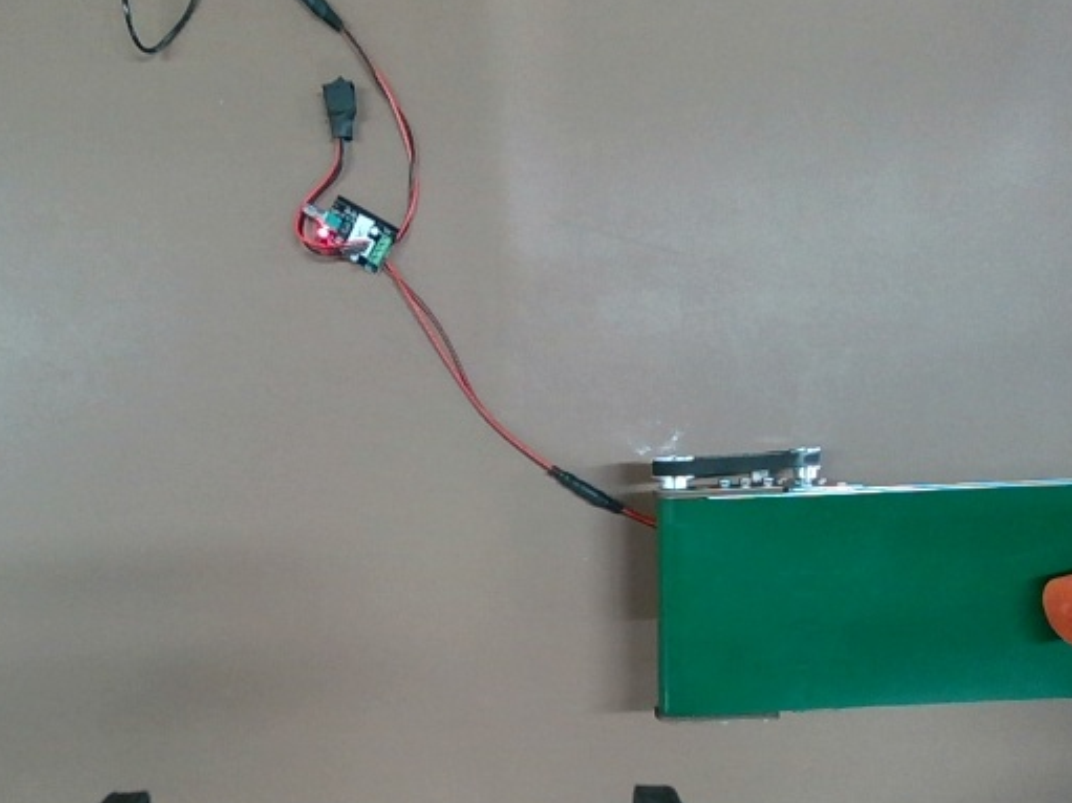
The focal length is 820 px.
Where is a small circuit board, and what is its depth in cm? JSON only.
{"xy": [370, 240], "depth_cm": 56.3}
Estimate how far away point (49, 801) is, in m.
0.623
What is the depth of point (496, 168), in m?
0.567
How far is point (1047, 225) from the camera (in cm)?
57.5
